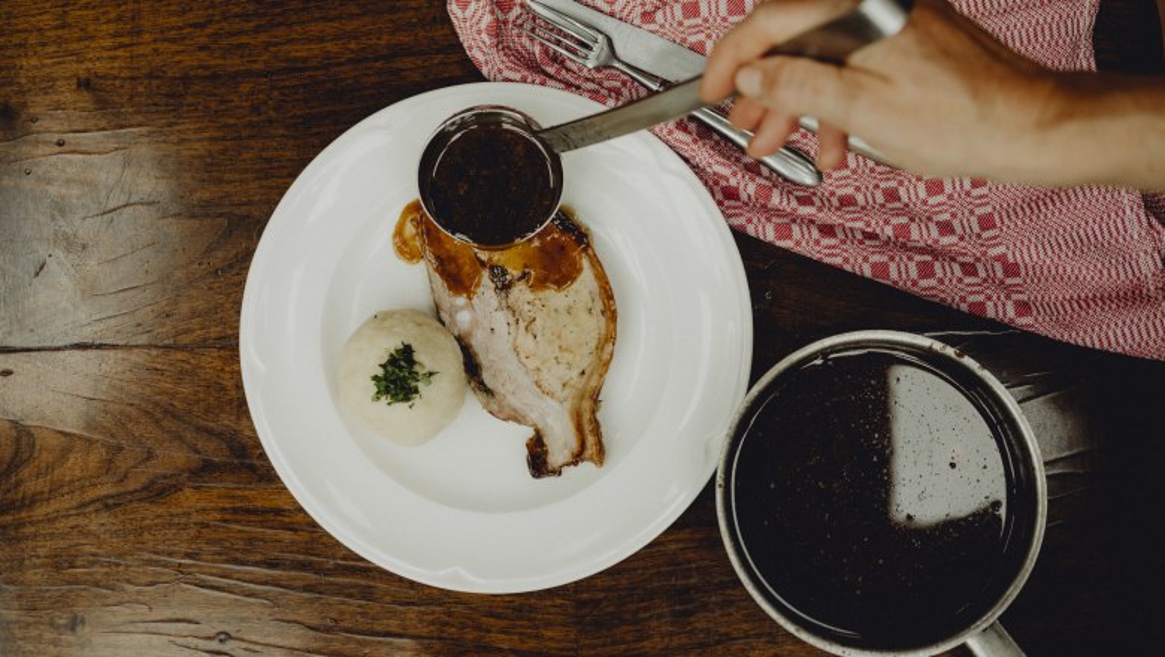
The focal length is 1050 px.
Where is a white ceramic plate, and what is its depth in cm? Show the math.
Location: (481, 456)
Endpoints: (239, 348), (746, 371)
Apparent size = sqrt((746 - 239)^2 + (371 - 348)^2) = 508 px
Real size ≈ 29.2 cm
Distance = focal length * real size / apparent size = 1050 * 29.2 / 508 = 60.4 cm
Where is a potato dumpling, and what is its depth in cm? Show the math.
Location: (402, 377)
Endpoints: (375, 314), (429, 438)
Apparent size = sqrt((429 - 375)^2 + (438 - 314)^2) = 135 px
Real size ≈ 7.6 cm
Distance = focal length * real size / apparent size = 1050 * 7.6 / 135 = 59.1 cm
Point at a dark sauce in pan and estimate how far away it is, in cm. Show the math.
Location: (873, 500)
Endpoints: (804, 366), (941, 638)
Apparent size = sqrt((941 - 804)^2 + (638 - 366)^2) = 305 px
Real size ≈ 15.3 cm
Distance = focal length * real size / apparent size = 1050 * 15.3 / 305 = 52.7 cm
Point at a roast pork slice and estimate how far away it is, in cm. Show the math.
Location: (535, 338)
Endpoints: (508, 254), (574, 463)
Apparent size = sqrt((574 - 508)^2 + (463 - 254)^2) = 219 px
Real size ≈ 12.6 cm
Distance = focal length * real size / apparent size = 1050 * 12.6 / 219 = 60.4 cm
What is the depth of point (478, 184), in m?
0.576
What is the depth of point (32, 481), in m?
0.642
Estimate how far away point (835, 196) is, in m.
0.606
